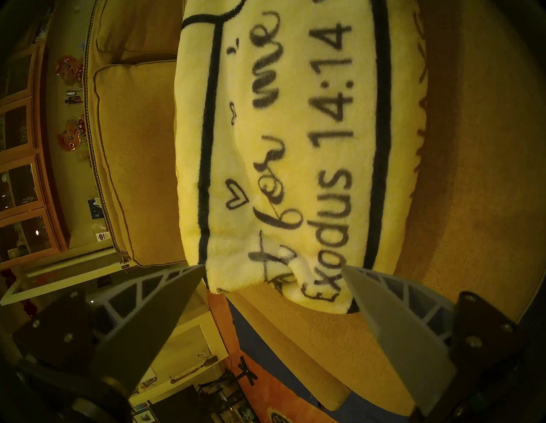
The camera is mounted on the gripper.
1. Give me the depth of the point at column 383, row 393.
Approx. 9.8 inches
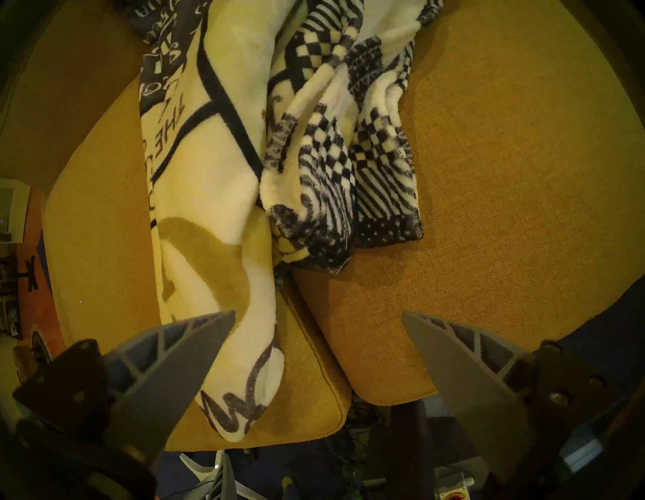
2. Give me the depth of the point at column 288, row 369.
Approx. 12.6 inches
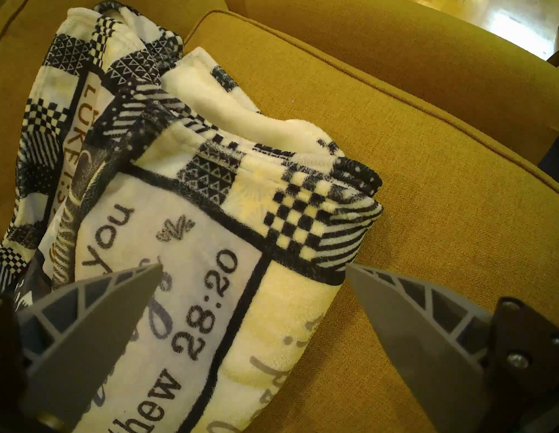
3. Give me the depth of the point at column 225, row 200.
Approx. 8.9 inches
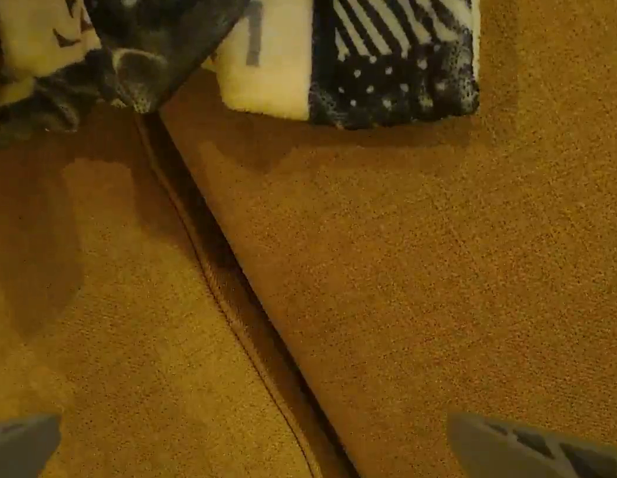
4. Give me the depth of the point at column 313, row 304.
Approx. 11.8 inches
